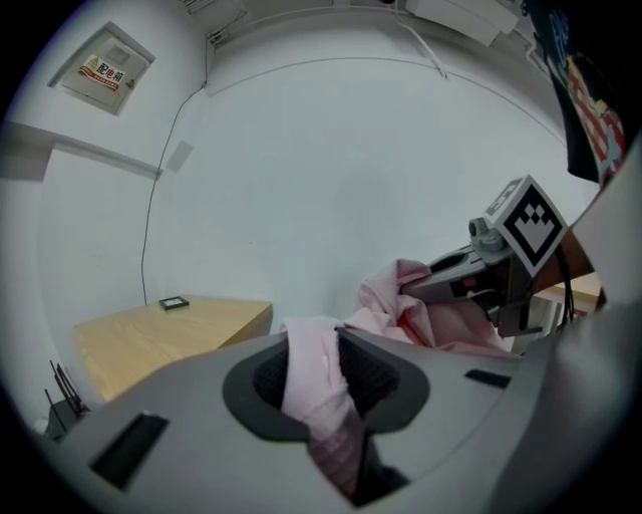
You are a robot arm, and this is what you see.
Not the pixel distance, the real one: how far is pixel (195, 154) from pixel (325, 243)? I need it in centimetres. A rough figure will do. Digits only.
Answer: 96
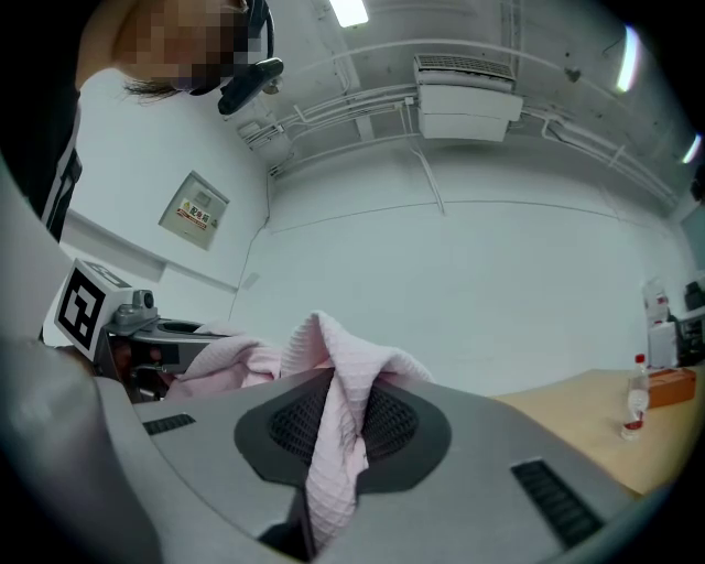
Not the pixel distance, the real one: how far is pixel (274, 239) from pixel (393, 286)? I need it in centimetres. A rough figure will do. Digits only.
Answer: 126
